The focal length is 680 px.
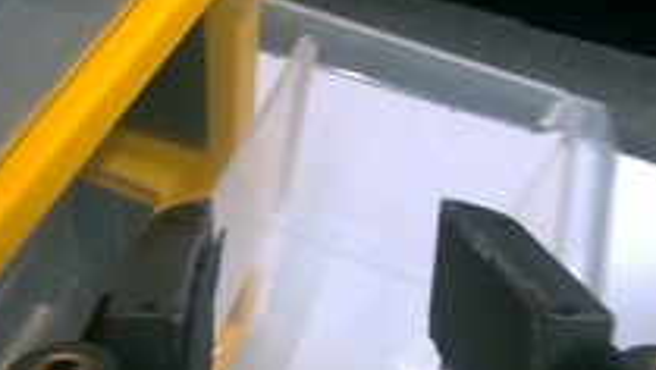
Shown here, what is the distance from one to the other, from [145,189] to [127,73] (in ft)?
0.339

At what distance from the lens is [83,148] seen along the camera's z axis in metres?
0.123

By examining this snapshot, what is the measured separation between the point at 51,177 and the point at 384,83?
92 millimetres

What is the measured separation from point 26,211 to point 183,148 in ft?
0.382

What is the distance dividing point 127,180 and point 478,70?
0.127 m

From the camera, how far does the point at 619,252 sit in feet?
1.285

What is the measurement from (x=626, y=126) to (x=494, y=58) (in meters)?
0.287

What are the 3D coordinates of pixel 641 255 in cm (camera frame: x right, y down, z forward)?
(17.3, 4.0, 39.2)

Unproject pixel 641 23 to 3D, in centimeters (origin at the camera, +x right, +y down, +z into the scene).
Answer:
(60.7, -31.3, 139.6)

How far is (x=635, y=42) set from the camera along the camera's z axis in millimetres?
1428

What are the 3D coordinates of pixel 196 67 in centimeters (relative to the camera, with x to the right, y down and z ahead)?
(-3.9, -3.5, 20.0)

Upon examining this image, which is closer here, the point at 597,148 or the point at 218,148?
the point at 597,148

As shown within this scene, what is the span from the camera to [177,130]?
22.2 centimetres

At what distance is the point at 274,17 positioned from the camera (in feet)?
0.574

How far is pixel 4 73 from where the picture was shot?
0.342 feet

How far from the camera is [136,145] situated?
9.11 inches

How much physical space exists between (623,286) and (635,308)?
13 millimetres

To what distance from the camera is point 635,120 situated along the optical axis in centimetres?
137.1

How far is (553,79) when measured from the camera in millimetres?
1423
